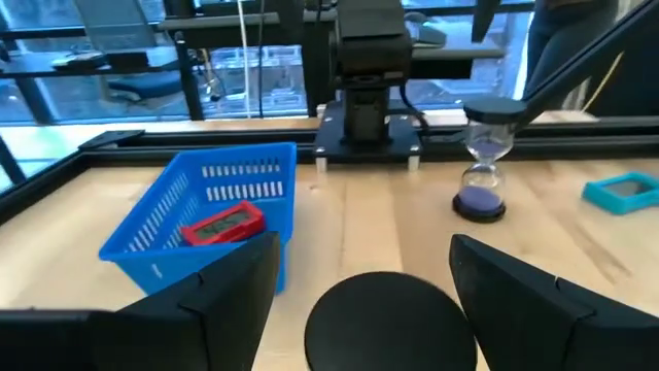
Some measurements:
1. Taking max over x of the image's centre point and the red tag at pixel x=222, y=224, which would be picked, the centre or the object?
The centre
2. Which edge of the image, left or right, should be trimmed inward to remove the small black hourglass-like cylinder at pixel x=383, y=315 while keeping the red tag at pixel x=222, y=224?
Right
